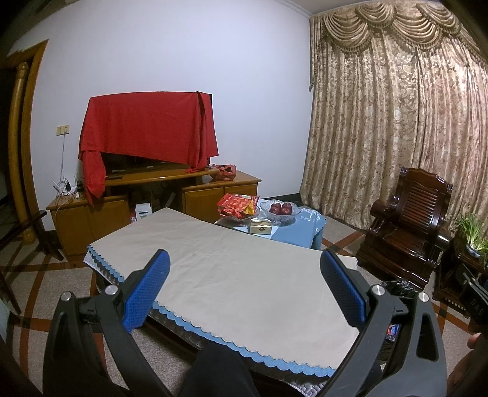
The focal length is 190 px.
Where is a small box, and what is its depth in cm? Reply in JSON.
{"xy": [261, 227], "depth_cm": 102.4}
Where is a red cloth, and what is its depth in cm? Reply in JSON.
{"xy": [146, 128], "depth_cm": 132.6}
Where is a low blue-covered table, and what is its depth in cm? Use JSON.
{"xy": [305, 227], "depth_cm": 114.5}
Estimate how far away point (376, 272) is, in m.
1.327
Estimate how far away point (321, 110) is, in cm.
251.8
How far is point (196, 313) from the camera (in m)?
0.512
